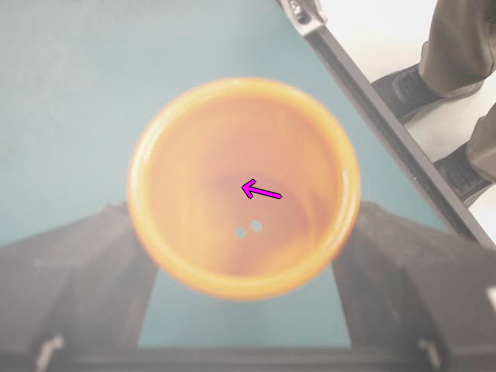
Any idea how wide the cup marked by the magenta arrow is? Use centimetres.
roughly 5.8 centimetres
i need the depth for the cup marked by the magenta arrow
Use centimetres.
roughly 17.2 centimetres
